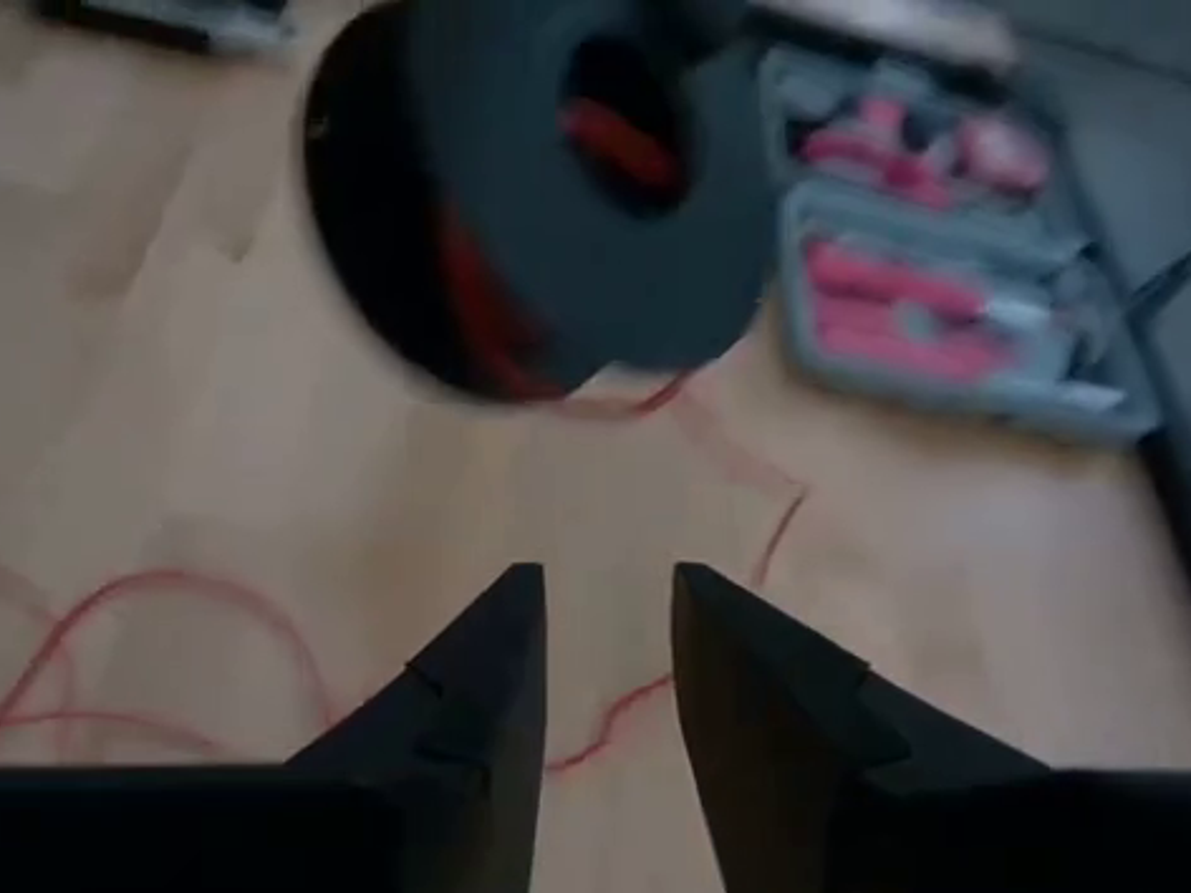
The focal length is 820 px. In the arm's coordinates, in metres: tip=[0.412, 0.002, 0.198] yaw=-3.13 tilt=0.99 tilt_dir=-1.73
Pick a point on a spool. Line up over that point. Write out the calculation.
Spool: pixel (526, 205)
Going straight down, the gripper lands at: (416, 848)
Gap right in the picture ≈ -0.021 m (as if seen from straight overhead; perspective puts the point's pixel right of the landing spot)
Gap up in the picture ≈ 0.032 m
Picture right, in the arm's axes = (cos(yaw), sin(yaw)) = (cos(-3.13), sin(-3.13)) = (-1.000, -0.012)
Picture up, in the arm's axes = (-sin(yaw), cos(yaw)) = (0.012, -1.000)
Move = gap right × picture right + gap up × picture up = -0.021 × (-1.000, -0.012) + 0.032 × (0.012, -1.000) = (0.021, -0.032) m
Goal = tip + move = (0.412, 0.002) + (0.021, -0.032) = (0.433, -0.030) m
Distance to move = √(0.021² + (-0.032)²) = 0.038 m
Lined up to begin with (within 0.02 m)? 0.038 ≥ 0.02, so no
